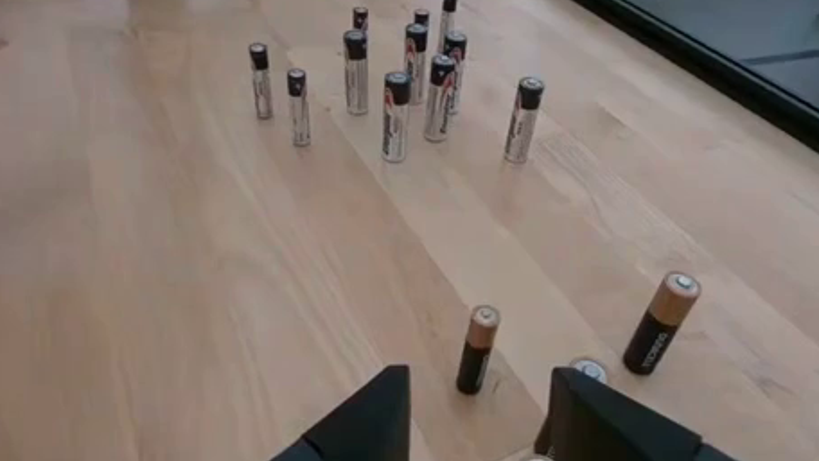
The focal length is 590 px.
Question: Would a leftward sideways sweep of the gripper, in the camera's view, be the direction that could clip the small copper-topped dark battery @ (679, 291)?
Answer: no

Question: During a left-to-right gripper sweep in the camera's view, is the small copper-topped dark battery @ (679, 291) reached after or before the gripper's present spot?
Answer: after

